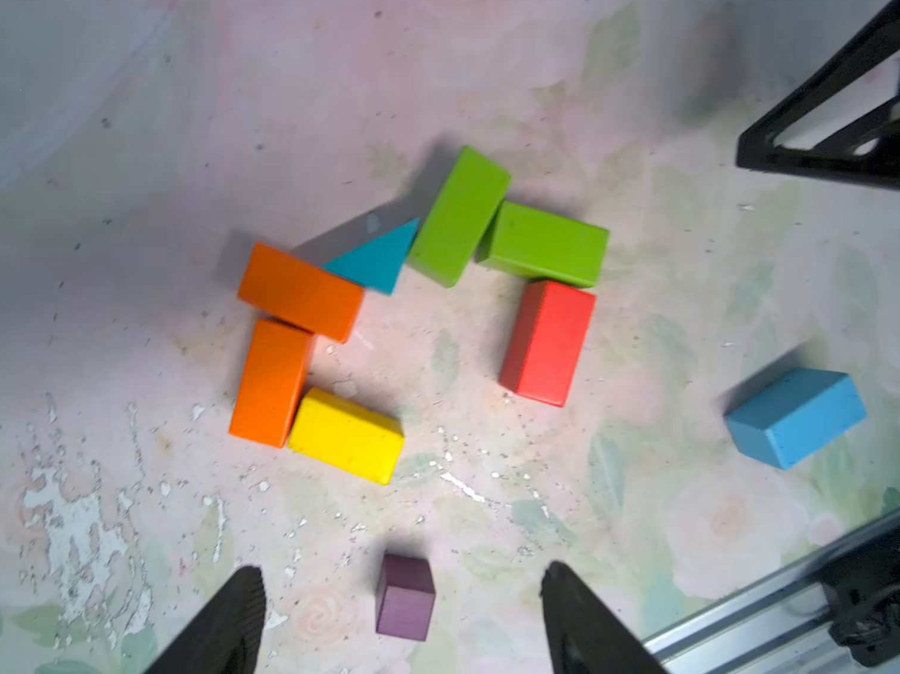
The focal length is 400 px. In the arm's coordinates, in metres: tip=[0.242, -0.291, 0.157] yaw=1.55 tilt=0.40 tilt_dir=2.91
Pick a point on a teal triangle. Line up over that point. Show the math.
Teal triangle: pixel (375, 261)
Spot straight below the gripper: (384, 404)
Error right in the image: about -0.006 m
Error up in the image: about 0.076 m
Image right, in the arm's axes = (cos(yaw), sin(yaw)) = (cos(1.55), sin(1.55)) = (0.021, 1.000)
Image up, in the arm's axes = (-sin(yaw), cos(yaw)) = (-1.000, 0.021)
Move = error right * image right + error up * image up = -0.006 * (0.021, 1.000) + 0.076 * (-1.000, 0.021) = (-0.076, -0.004) m
Target = tip + move = (0.242, -0.291) + (-0.076, -0.004) = (0.166, -0.295) m
Distance to move = sqrt((-0.076)^2 + (-0.004)^2) = 0.076 m
Already lined up (within 0.02 m)? 0.076 >= 0.02, so no
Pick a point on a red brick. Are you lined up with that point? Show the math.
Red brick: pixel (546, 343)
Spot straight below the gripper: (384, 404)
Error right in the image: about 0.084 m
Error up in the image: about 0.036 m
Image right, in the arm's axes = (cos(yaw), sin(yaw)) = (cos(1.55), sin(1.55)) = (0.021, 1.000)
Image up, in the arm's axes = (-sin(yaw), cos(yaw)) = (-1.000, 0.021)
Move = error right * image right + error up * image up = 0.084 * (0.021, 1.000) + 0.036 * (-1.000, 0.021) = (-0.034, 0.085) m
Target = tip + move = (0.242, -0.291) + (-0.034, 0.085) = (0.208, -0.206) m
Distance to move = sqrt((-0.034)^2 + 0.085^2) = 0.092 m
Lined up (within 0.02 m)? 0.092 >= 0.02, so no
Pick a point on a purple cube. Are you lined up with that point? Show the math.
Purple cube: pixel (403, 597)
Spot straight below the gripper: (384, 404)
Error right in the image: about 0.008 m
Error up in the image: about -0.094 m
Image right, in the arm's axes = (cos(yaw), sin(yaw)) = (cos(1.55), sin(1.55)) = (0.021, 1.000)
Image up, in the arm's axes = (-sin(yaw), cos(yaw)) = (-1.000, 0.021)
Move = error right * image right + error up * image up = 0.008 * (0.021, 1.000) + (-0.094) * (-1.000, 0.021) = (0.094, 0.006) m
Target = tip + move = (0.242, -0.291) + (0.094, 0.006) = (0.336, -0.285) m
Distance to move = sqrt(0.094^2 + 0.006^2) = 0.094 m
Lined up (within 0.02 m)? 0.094 >= 0.02, so no
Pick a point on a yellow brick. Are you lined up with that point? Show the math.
Yellow brick: pixel (344, 436)
Spot straight below the gripper: (384, 404)
Error right in the image: about -0.022 m
Error up in the image: about -0.009 m
Image right, in the arm's axes = (cos(yaw), sin(yaw)) = (cos(1.55), sin(1.55)) = (0.021, 1.000)
Image up, in the arm's axes = (-sin(yaw), cos(yaw)) = (-1.000, 0.021)
Move = error right * image right + error up * image up = -0.022 * (0.021, 1.000) + (-0.009) * (-1.000, 0.021) = (0.009, -0.022) m
Target = tip + move = (0.242, -0.291) + (0.009, -0.022) = (0.251, -0.313) m
Distance to move = sqrt(0.009^2 + (-0.022)^2) = 0.024 m
Lined up (within 0.02 m)? 0.024 >= 0.02, so no
